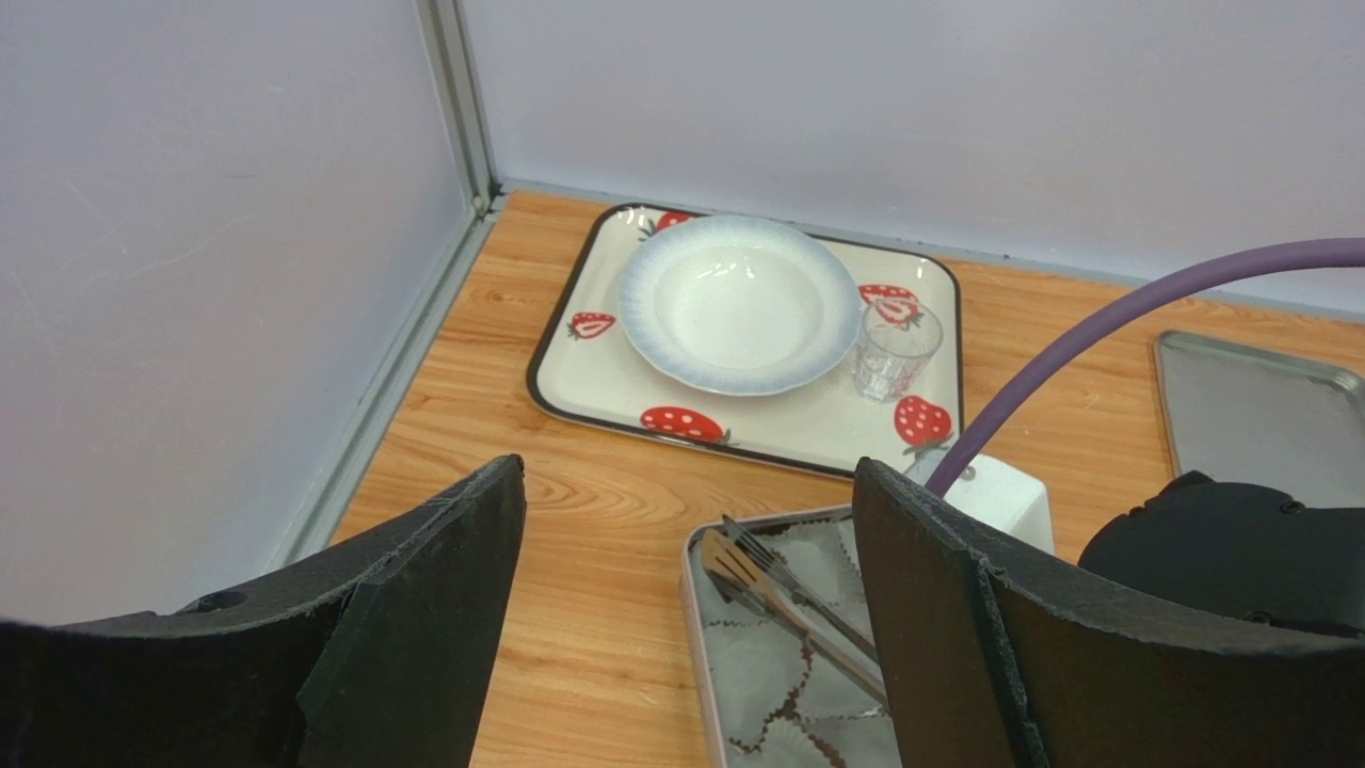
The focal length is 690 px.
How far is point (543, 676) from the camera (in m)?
0.443
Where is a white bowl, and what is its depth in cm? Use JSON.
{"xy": [737, 294], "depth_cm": 62.8}
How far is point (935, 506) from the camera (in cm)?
11.2
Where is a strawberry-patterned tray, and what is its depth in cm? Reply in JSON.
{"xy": [813, 428], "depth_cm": 56.4}
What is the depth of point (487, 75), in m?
0.666
